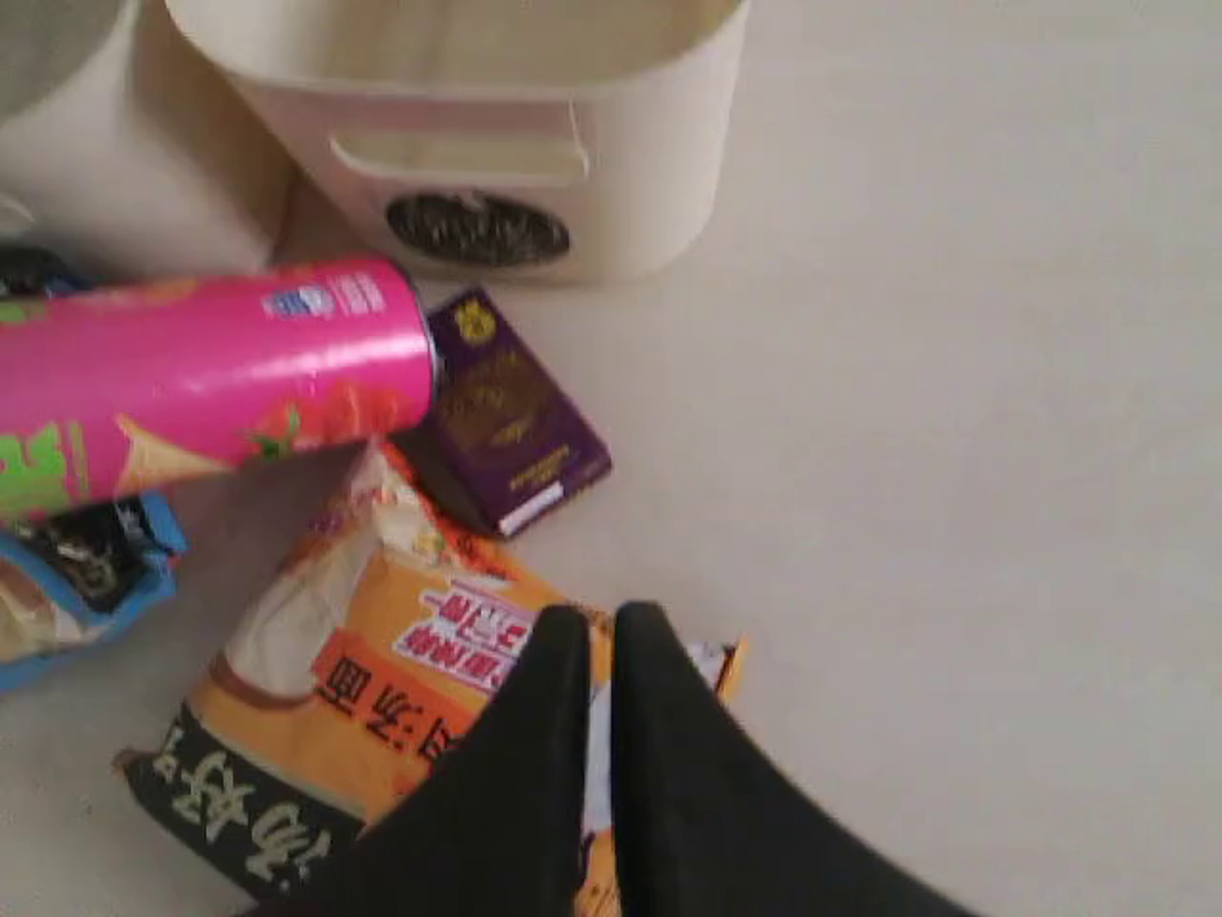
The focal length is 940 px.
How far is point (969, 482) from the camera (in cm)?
35.1
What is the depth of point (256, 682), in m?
0.308
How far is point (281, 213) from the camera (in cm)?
40.9
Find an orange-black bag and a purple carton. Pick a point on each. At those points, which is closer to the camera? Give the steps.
Orange-black bag: pixel (363, 709), depth ≈ 29.8 cm
Purple carton: pixel (506, 413), depth ≈ 34.5 cm
Depths: 29.8 < 34.5
Closer to the camera: orange-black bag
